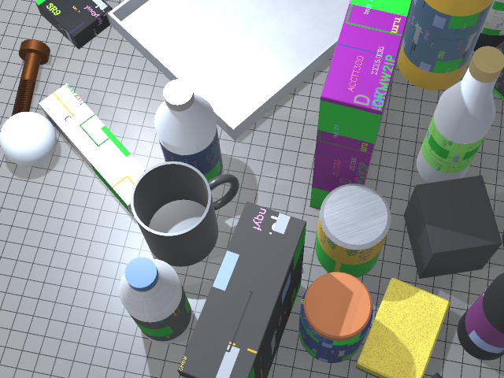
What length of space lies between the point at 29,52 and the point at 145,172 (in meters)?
0.282

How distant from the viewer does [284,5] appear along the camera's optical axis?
1.026 m

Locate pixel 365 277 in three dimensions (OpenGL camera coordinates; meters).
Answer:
(0.130, -0.102, -0.873)

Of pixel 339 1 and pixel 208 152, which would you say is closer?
pixel 208 152

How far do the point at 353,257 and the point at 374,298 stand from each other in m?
0.090

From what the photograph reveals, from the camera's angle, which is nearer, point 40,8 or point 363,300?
point 363,300

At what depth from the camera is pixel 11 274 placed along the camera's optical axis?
889mm

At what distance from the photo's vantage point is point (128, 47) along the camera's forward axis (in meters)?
1.011

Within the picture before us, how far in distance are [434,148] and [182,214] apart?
0.303 metres

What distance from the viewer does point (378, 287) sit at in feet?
2.847

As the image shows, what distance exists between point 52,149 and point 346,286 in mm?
401

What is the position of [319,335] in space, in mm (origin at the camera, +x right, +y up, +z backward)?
(66, -143, -743)

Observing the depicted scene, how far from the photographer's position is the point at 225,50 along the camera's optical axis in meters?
1.001

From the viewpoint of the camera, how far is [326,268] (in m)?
0.869

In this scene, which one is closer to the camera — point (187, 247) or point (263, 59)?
point (187, 247)

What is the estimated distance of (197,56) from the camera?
3.275 ft

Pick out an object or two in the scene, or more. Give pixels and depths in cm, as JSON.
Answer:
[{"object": "box", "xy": [76, 18], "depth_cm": 99.7}]

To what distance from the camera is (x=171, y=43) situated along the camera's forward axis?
1.007 m
